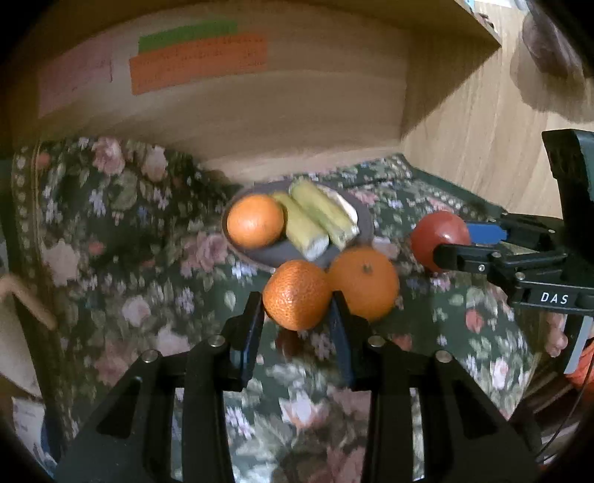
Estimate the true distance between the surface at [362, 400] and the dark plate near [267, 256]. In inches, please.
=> Roughly 6.8 in
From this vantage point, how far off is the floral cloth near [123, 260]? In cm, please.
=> Roughly 22.2 cm
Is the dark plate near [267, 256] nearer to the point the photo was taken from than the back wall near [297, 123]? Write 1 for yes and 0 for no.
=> 1
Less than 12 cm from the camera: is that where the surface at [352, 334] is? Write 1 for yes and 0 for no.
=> 1
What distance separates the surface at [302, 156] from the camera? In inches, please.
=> Roughly 15.8 in
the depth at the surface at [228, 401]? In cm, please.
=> Roughly 13.2 cm
